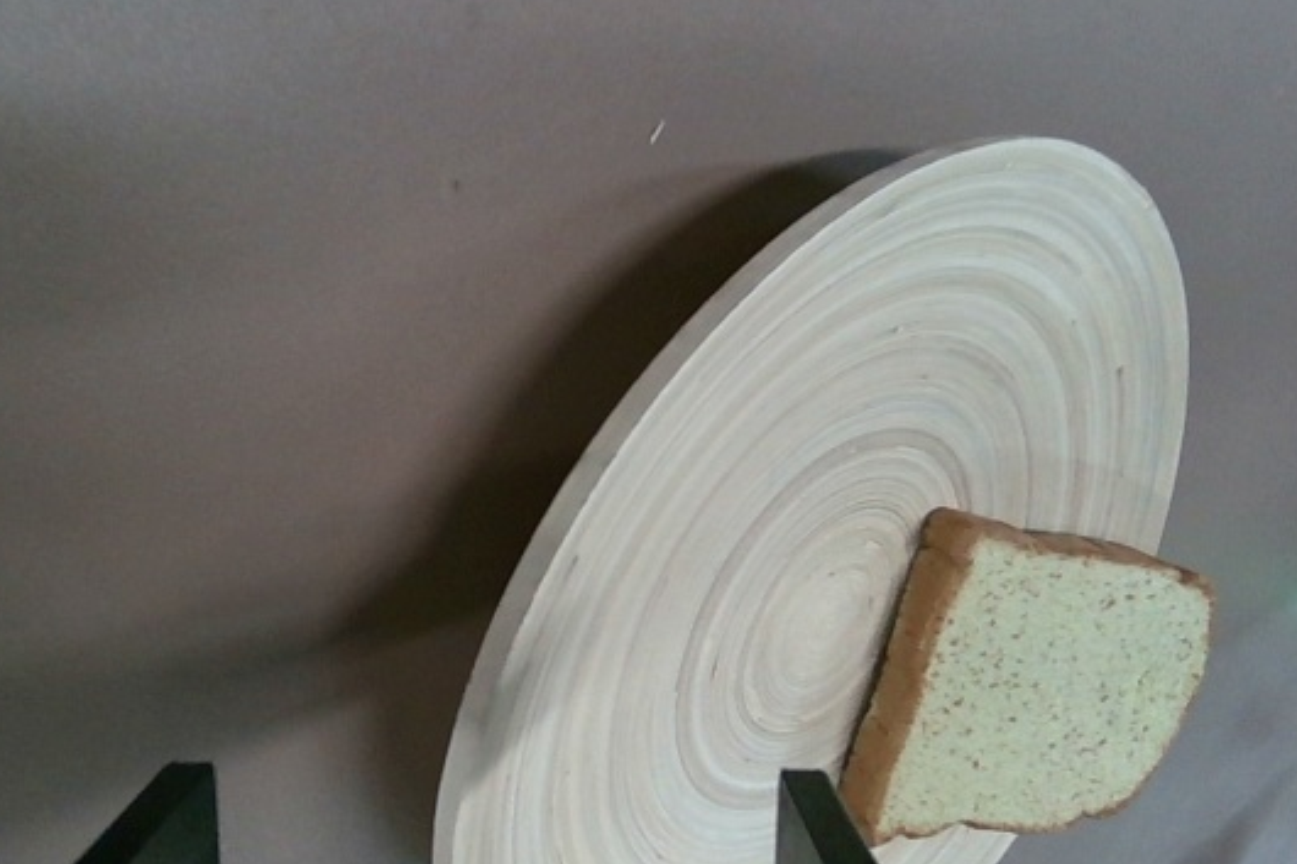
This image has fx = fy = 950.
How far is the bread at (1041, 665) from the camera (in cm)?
33.4
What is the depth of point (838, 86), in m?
0.236
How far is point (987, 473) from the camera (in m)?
0.309
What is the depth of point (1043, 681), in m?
0.322
